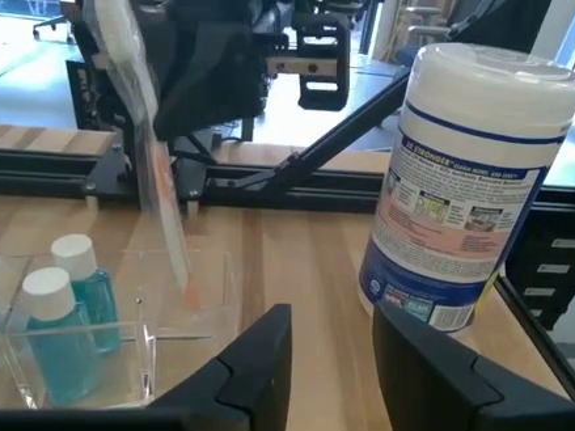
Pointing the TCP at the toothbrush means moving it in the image up.
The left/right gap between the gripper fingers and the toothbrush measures 91 mm left.
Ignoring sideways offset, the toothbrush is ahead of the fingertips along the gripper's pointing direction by 119 mm.
